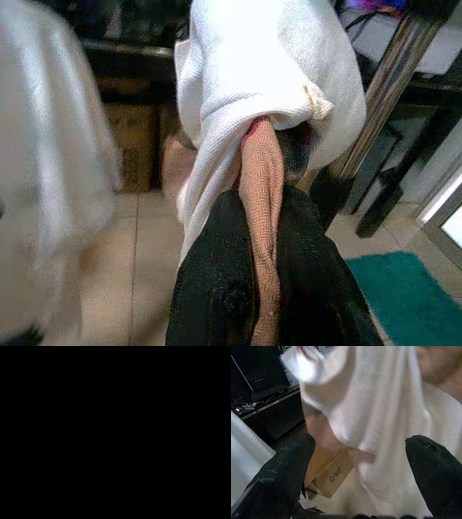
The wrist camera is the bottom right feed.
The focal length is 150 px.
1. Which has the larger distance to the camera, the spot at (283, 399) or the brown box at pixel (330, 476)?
The brown box at pixel (330, 476), it's more distant.
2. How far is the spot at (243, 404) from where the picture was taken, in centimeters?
55.7 centimeters, roughly.
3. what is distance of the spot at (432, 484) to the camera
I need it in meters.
0.073 meters or so.
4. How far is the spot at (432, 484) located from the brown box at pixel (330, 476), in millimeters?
About 850 millimeters apart.
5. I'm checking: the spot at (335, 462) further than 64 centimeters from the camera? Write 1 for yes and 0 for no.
1
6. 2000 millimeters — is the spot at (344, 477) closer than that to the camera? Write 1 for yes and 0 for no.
1
